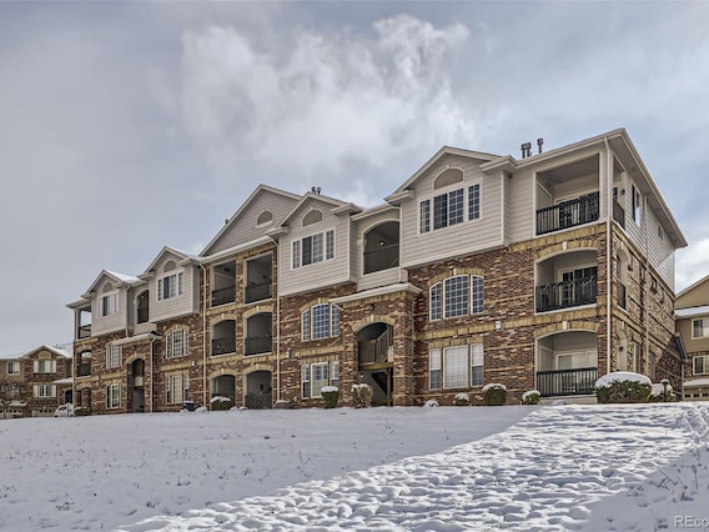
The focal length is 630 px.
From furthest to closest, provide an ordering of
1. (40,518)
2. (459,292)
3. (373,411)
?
(459,292), (373,411), (40,518)

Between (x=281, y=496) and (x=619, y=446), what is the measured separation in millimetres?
6324

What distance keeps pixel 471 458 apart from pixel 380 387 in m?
16.8

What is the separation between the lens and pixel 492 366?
23.8 m

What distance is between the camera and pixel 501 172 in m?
23.9

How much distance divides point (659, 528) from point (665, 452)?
147 inches

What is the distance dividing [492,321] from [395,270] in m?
5.34

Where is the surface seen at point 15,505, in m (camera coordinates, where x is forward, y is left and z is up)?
(11.83, 6.31, -4.45)

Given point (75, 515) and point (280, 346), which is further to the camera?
point (280, 346)

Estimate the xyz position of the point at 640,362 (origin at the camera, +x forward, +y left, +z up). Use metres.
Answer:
(25.79, -11.65, -3.94)

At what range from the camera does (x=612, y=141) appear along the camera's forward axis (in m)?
22.2

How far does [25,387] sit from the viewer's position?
68.1 m

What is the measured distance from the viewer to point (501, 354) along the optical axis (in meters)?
23.6

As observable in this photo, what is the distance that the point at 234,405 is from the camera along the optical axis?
33.8 metres

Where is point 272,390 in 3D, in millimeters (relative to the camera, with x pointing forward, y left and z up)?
(31507, 4061, -6166)

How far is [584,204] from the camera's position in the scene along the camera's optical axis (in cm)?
2316

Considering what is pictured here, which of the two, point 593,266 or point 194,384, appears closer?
point 593,266

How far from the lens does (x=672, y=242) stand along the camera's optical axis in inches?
1283

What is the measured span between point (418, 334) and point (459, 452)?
13449 millimetres

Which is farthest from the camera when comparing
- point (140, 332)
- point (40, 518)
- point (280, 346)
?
point (140, 332)

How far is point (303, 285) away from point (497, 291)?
33.3 feet

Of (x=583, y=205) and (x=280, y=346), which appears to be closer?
(x=583, y=205)

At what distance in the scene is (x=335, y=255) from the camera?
29.6m
